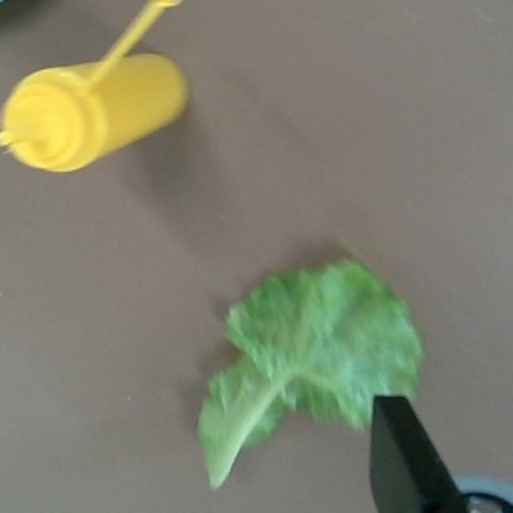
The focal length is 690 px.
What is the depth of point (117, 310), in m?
0.484
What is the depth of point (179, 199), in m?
0.457
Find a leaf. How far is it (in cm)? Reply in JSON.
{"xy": [326, 338], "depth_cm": 43.1}
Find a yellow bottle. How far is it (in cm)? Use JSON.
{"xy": [67, 115], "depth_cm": 29.8}
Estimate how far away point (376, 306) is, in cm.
42.8
